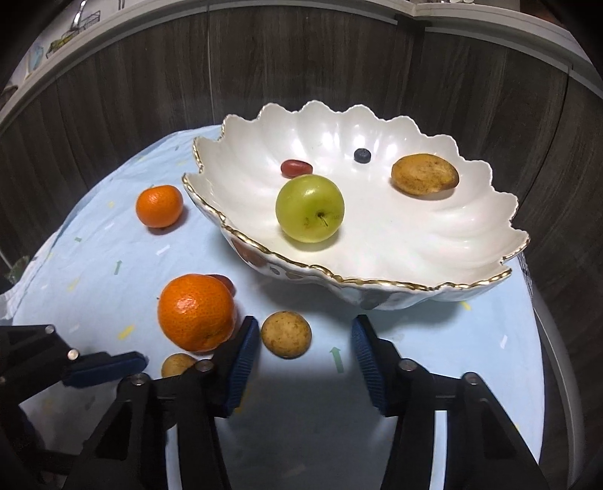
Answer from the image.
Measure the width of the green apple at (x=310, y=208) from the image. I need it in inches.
1.9 in
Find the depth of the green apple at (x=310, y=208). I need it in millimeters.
145 mm
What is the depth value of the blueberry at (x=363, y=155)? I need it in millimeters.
259 mm
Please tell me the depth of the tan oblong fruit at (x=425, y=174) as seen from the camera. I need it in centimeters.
20.3 cm
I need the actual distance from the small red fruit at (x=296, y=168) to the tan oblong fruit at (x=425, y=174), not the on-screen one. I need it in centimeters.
13.3 cm
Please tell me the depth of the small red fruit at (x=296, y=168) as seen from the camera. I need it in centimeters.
22.3 cm
